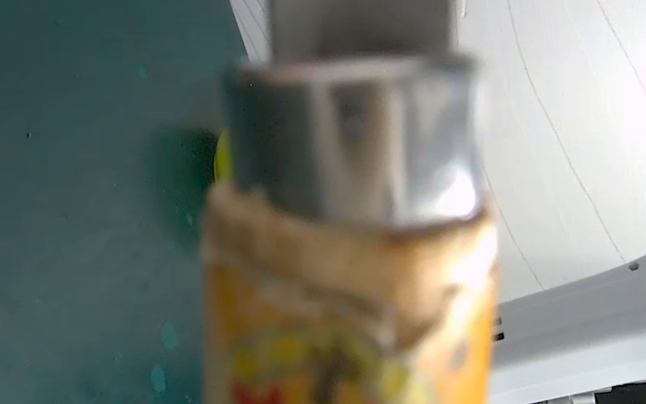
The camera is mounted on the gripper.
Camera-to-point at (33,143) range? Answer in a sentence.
Measured from the camera, the point at (33,143) is 264 mm away.
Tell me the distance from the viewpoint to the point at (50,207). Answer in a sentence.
The point at (50,207) is at a depth of 268 mm.
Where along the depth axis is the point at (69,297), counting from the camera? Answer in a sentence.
From the look of it, the point at (69,297) is 268 mm from the camera.
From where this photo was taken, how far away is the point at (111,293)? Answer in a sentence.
Along the camera's viewing axis, the point at (111,293) is 299 mm out.
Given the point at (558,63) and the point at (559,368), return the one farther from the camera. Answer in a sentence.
Between the point at (558,63) and the point at (559,368), the object deeper in the scene is the point at (558,63).
